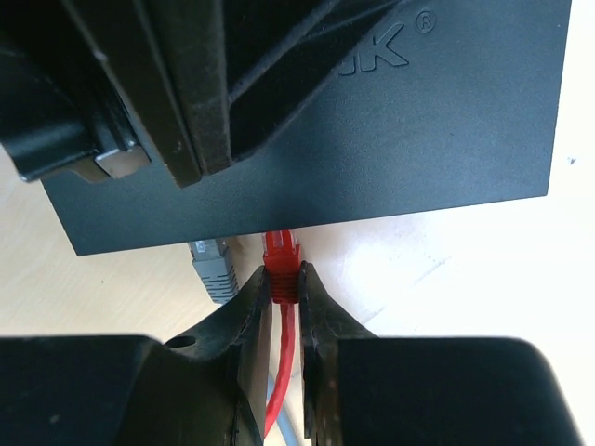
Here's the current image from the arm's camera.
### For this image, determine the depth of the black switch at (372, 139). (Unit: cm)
10.5 cm

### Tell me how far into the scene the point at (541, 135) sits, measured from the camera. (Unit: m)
0.102 m

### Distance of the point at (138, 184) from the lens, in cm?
11.3 cm

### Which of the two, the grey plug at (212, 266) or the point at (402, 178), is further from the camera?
The grey plug at (212, 266)

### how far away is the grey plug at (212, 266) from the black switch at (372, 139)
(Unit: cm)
7.1 cm

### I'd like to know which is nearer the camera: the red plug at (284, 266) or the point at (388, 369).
The point at (388, 369)

